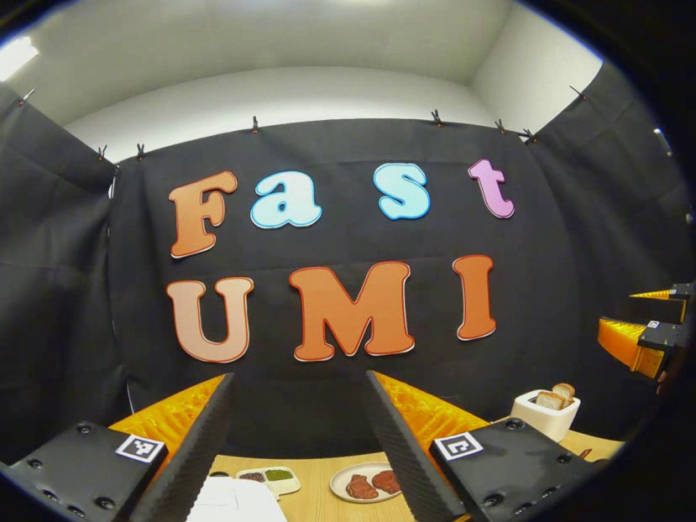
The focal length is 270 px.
Prompt: What's the range from the camera to the point at x=434, y=361?
[A] 70.5 cm
[B] 43.5 cm
[C] 26.8 cm
[D] 16.5 cm
Response: A

Prompt: The point at x=285, y=441: more than 47 cm from the lens or not?
[A] No
[B] Yes
Response: B

Prompt: Please compute the straight-line distance between the point at x=283, y=294 and the point at x=149, y=346.
[A] 60.9 cm
[B] 218.1 cm
[C] 115.2 cm
Response: A

Prompt: Range to the point at x=442, y=382?
[A] 99.9 cm
[B] 68.6 cm
[C] 47.1 cm
[D] 145.6 cm
Response: B

Prompt: camera to the point at x=140, y=230 distance pls
[A] 178.5 cm
[B] 83.5 cm
Response: B

Prompt: camera to the point at x=298, y=406 distance pls
[A] 41.9 cm
[B] 69.5 cm
Response: B

